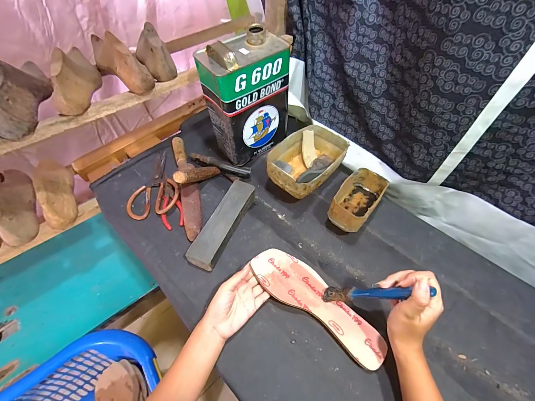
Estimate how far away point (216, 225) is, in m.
0.475
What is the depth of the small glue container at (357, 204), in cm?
50.8
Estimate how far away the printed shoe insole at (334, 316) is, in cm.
41.0
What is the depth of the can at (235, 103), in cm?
54.5
